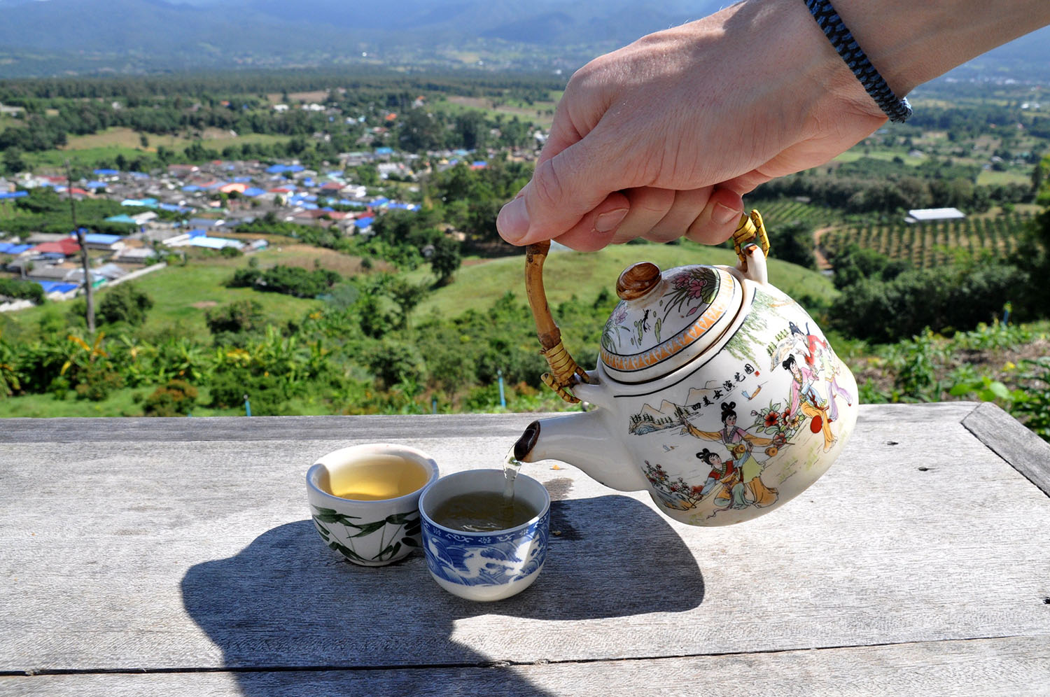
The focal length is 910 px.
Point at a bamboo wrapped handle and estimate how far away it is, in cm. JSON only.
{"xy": [624, 290], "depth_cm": 47.0}
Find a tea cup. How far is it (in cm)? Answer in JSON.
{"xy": [487, 548], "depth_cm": 45.1}
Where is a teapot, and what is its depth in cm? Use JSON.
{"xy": [696, 388], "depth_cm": 43.5}
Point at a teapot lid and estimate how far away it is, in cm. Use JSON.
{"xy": [667, 318], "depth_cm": 45.3}
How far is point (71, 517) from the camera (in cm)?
56.8
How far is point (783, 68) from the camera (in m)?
0.401
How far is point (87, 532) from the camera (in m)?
0.552
